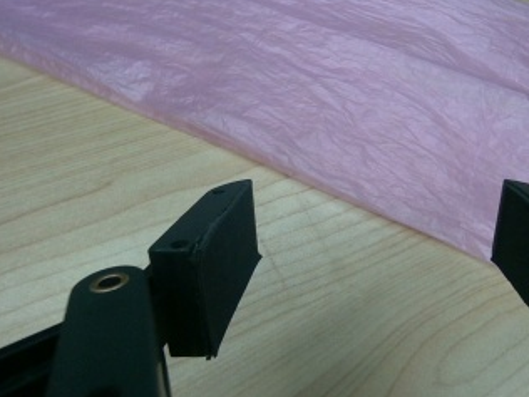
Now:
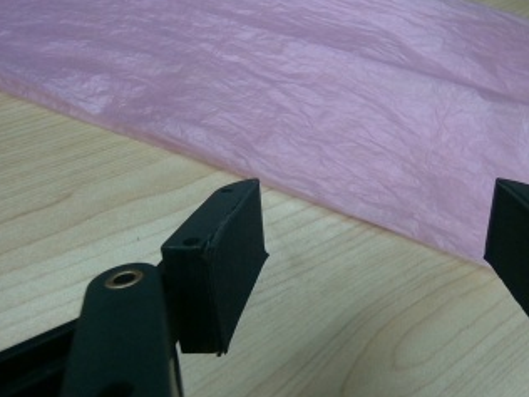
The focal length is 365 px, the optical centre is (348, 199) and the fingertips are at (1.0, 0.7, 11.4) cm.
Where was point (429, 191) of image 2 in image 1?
[475, 199]
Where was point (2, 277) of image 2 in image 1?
[44, 263]
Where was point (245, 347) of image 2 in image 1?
[285, 353]
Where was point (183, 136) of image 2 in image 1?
[224, 128]
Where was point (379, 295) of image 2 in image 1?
[423, 306]
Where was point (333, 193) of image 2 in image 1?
[377, 196]
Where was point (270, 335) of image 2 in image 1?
[310, 342]
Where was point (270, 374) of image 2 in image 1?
[310, 382]
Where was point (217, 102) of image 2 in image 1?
[259, 95]
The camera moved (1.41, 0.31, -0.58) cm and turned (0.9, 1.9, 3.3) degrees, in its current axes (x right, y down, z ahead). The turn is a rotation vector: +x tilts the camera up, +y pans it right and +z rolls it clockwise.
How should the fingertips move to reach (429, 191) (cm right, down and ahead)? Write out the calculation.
In image 1: (475, 199)
Lens distortion: small
Corrected for the turn = (475, 199) rotated by (-0.9, -1.9, -3.3) degrees = (462, 198)
Parallax in x = 462 - 429 = 33 px
Pixels from centre = 462 - 348 = 114 px
Depth = (focal length * move right - pixels from centre * move ahead) / parallax = (365 * 1.41 - 114 * (-0.58)) / 33 = (514.65 - (-66.12)) / 33 = 580.77 / 33 = 17.6 cm
Right of the camera = (x - centre x) * depth / focal length = (429 - 348) * 17.6 / 365 = 3.9 cm
Down from the camera = (y - centre y) * depth / focal length = (191 - 199) * 17.6 / 365 = -0.4 cm
From the fingertips = (right, down, depth) - fingertips = (3.9, -0.4, 17.6) - (1.0, 0.7, 11.4) = (2.9, -1.1, 6.2) cm
If I closed now, would that point be between the fingertips? no
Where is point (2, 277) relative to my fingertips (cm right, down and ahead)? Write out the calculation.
In image 1: (44, 263)
Lens distortion: small
Corrected for the turn = (44, 263) rotated by (-0.9, -1.9, -3.3) degrees = (26, 289)
Parallax in x = 26 - 2 = 24 px
Pixels from centre = 26 - 348 = -322 px
Depth = (focal length * move right - pixels from centre * move ahead) / parallax = (365 * 1.41 - (-322) * (-0.58)) / 24 = (514.65 - 186.76) / 24 = 327.89 / 24 = 13.7 cm
Right of the camera = (x - centre x) * depth / focal length = (2 - 348) * 13.7 / 365 = -13.0 cm
Down from the camera = (y - centre y) * depth / focal length = (277 - 199) * 13.7 / 365 = 2.9 cm
From the fingertips = (right, down, depth) - fingertips = (-13.0, 2.9, 13.7) - (1.0, 0.7, 11.4) = (-14.0, 2.2, 2.3) cm
If I closed now, would that point be between the fingertips? no
